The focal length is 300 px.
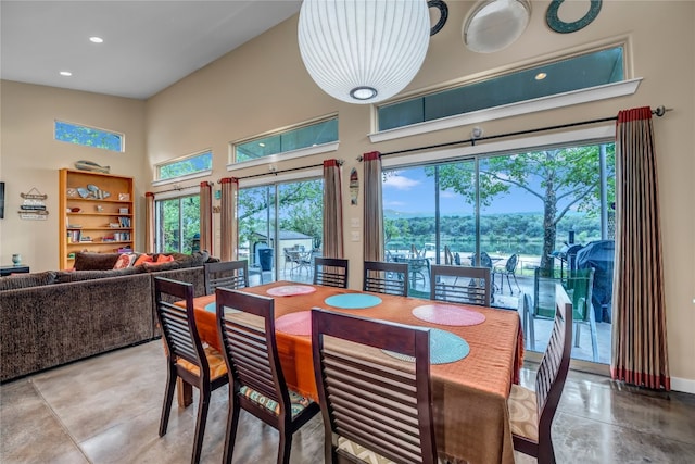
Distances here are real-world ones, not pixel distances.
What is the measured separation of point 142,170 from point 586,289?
892cm

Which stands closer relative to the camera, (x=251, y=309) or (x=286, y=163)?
(x=251, y=309)

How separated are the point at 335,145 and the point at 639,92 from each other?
121 inches

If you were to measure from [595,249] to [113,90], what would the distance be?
9151 millimetres

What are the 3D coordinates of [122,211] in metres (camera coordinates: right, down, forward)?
(-5.39, -0.49, 7.25)

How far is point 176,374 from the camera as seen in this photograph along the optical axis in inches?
77.3

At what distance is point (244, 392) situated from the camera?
62.8 inches

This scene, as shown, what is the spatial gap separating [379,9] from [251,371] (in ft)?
5.95

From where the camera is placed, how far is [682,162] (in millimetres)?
2377

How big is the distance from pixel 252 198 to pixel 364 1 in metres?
4.46

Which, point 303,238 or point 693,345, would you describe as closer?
point 693,345

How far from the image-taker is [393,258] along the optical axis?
12.9 feet

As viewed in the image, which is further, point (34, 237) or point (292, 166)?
point (34, 237)

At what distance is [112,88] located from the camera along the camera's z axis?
666 centimetres

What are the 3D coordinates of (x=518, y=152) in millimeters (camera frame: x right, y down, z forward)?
(1718, -796, 3045)

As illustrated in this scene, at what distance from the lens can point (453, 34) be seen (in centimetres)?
332

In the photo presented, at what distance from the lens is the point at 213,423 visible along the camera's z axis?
2090 millimetres

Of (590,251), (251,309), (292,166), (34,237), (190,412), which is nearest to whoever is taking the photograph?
(251,309)

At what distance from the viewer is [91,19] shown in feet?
14.3

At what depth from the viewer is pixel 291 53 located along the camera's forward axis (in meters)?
4.71

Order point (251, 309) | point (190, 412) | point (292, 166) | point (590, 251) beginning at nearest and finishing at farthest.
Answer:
point (251, 309)
point (190, 412)
point (590, 251)
point (292, 166)

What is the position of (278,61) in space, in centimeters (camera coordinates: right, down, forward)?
(-111, -273, 486)

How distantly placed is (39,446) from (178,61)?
20.0ft
